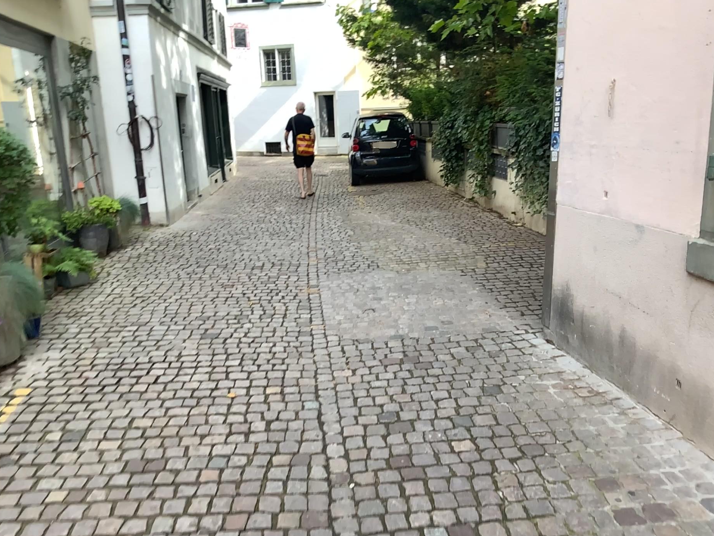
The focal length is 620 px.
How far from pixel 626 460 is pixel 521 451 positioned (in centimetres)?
42

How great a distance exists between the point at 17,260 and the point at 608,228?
136 inches

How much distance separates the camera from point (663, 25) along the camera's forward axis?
270 cm

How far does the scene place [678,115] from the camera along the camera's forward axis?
2.66m

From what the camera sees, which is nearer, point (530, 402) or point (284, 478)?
point (284, 478)

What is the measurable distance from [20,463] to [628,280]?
2.94 metres

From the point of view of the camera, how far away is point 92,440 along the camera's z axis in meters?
2.88

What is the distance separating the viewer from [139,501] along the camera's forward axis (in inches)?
95.4

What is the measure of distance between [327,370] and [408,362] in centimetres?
50

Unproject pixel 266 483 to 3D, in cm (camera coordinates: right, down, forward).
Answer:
(-37, 90, 255)

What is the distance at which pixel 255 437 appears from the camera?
2.92 metres

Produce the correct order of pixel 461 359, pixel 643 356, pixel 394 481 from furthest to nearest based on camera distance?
pixel 461 359, pixel 643 356, pixel 394 481

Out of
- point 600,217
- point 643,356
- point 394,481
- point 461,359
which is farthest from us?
point 461,359

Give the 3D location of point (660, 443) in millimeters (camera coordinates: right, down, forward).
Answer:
(1324, 764, 2701)

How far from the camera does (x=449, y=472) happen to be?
259 centimetres

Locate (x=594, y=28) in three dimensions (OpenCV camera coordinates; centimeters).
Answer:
(122, -123, 318)

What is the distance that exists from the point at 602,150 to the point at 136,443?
8.96 ft

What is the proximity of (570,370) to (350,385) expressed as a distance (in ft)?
4.07

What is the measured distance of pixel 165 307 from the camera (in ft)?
16.2

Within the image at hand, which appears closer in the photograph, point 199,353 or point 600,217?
point 600,217

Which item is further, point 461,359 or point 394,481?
point 461,359

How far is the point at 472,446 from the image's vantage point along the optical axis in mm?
2777

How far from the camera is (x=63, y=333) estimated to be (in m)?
4.32
